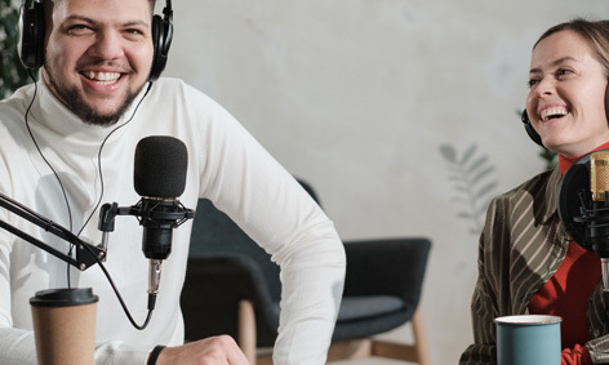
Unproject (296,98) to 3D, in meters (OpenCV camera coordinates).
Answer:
(-0.03, -0.35, 4.33)

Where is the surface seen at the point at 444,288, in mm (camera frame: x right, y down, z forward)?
(590, 446, 4419)

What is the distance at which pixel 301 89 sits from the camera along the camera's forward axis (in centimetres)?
433

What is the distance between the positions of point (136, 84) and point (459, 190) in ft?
8.98

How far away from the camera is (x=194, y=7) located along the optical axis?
4.25m

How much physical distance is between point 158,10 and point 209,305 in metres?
1.36

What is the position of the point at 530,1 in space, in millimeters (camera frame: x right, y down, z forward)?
(948, -756, 4378)

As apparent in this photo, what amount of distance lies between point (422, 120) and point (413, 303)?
0.93 m

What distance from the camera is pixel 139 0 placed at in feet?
6.00

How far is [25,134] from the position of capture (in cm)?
182

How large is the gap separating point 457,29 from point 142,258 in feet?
9.14

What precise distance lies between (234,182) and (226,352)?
2.19ft

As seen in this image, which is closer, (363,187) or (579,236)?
(579,236)

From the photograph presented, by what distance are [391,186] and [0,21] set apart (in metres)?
1.71

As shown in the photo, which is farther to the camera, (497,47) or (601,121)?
(497,47)

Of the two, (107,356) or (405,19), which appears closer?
(107,356)

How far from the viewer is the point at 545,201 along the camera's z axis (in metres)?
1.96

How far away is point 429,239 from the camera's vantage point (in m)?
4.03

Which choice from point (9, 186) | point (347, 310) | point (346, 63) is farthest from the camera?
point (346, 63)

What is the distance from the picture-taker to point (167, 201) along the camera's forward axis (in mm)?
1359

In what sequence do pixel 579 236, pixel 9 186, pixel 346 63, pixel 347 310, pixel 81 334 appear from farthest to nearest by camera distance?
pixel 346 63, pixel 347 310, pixel 9 186, pixel 579 236, pixel 81 334

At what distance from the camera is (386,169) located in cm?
437

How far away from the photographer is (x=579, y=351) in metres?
1.69
